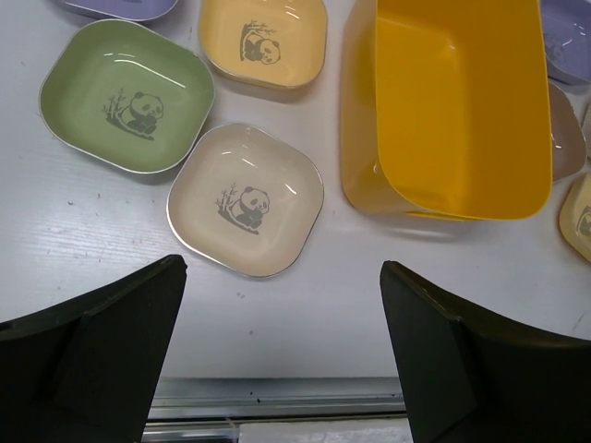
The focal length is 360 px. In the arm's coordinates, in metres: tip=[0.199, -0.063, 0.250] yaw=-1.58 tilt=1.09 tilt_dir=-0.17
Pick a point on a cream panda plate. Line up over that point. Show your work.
Cream panda plate: pixel (247, 196)
Where the gripper would land: (221, 281)
Error right in the image ~ 0.023 m
Error up in the image ~ 0.093 m
Image right, in the arm's axes = (cos(yaw), sin(yaw)) = (cos(-1.58), sin(-1.58)) = (-0.009, -1.000)
Image up, in the arm's axes = (-sin(yaw), cos(yaw)) = (1.000, -0.009)
Move = error right * image right + error up * image up = 0.023 * (-0.009, -1.000) + 0.093 * (1.000, -0.009) = (0.093, -0.024) m
New position = tip + move = (0.199, -0.063) + (0.093, -0.024) = (0.292, -0.087) m
Length of the move = sqrt(0.093**2 + (-0.024)**2) = 0.096 m
Lined up before the move (within 0.02 m)? 0.096 >= 0.02, so no
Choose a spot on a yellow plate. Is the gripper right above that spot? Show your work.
Yellow plate: pixel (268, 43)
Where the gripper would land: (221, 281)
Error right in the image ~ 0.042 m
Error up in the image ~ 0.281 m
Image right, in the arm's axes = (cos(yaw), sin(yaw)) = (cos(-1.58), sin(-1.58)) = (-0.009, -1.000)
Image up, in the arm's axes = (-sin(yaw), cos(yaw)) = (1.000, -0.009)
Move = error right * image right + error up * image up = 0.042 * (-0.009, -1.000) + 0.281 * (1.000, -0.009) = (0.281, -0.045) m
New position = tip + move = (0.199, -0.063) + (0.281, -0.045) = (0.480, -0.108) m
Length of the move = sqrt(0.281**2 + (-0.045)**2) = 0.285 m
Lined up (within 0.02 m)? 0.285 >= 0.02, so no
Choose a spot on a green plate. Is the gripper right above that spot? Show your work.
Green plate: pixel (126, 97)
Where the gripper would land: (221, 281)
Error right in the image ~ -0.108 m
Error up in the image ~ 0.189 m
Image right, in the arm's axes = (cos(yaw), sin(yaw)) = (cos(-1.58), sin(-1.58)) = (-0.009, -1.000)
Image up, in the arm's axes = (-sin(yaw), cos(yaw)) = (1.000, -0.009)
Move = error right * image right + error up * image up = -0.108 * (-0.009, -1.000) + 0.189 * (1.000, -0.009) = (0.190, 0.106) m
New position = tip + move = (0.199, -0.063) + (0.190, 0.106) = (0.389, 0.043) m
Length of the move = sqrt(0.190**2 + 0.106**2) = 0.218 m
Lined up (within 0.02 m)? 0.218 >= 0.02, so no
